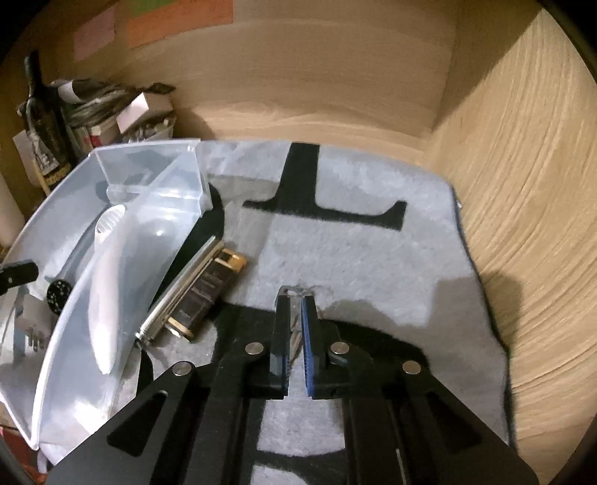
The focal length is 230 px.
Question: pixel x=430, y=144 or pixel x=434, y=282 nearer to camera
Answer: Pixel x=434, y=282.

Question: For this image, determine the depth of pixel x=243, y=105. Give it in mm.
Answer: 310 mm.

Question: Say the depth of pixel x=264, y=246. Give it in mm.
Answer: 199 mm.

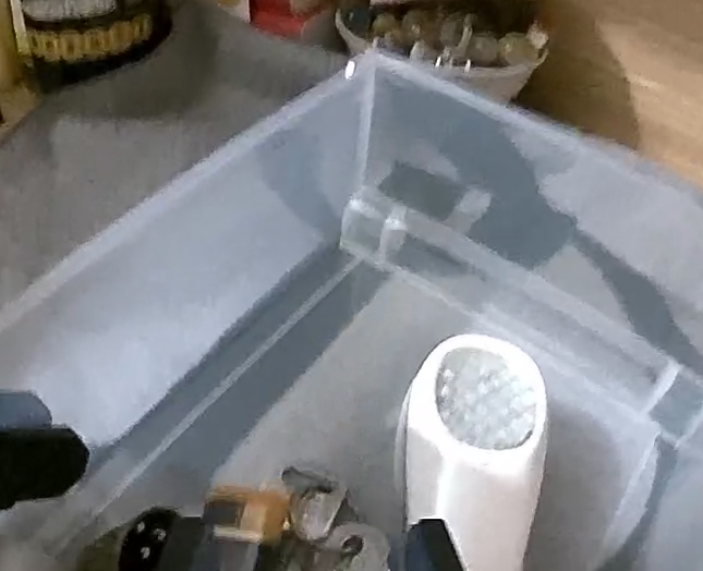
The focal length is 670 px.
Question: For this image, determine the depth of pixel x=584, y=408. Give it in mm.
Answer: 222 mm.

Question: Say the depth of pixel x=600, y=46. Give it in mm.
Answer: 346 mm.

